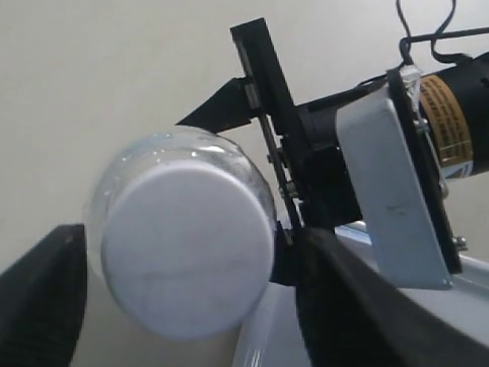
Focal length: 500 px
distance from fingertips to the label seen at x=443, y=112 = 168 mm
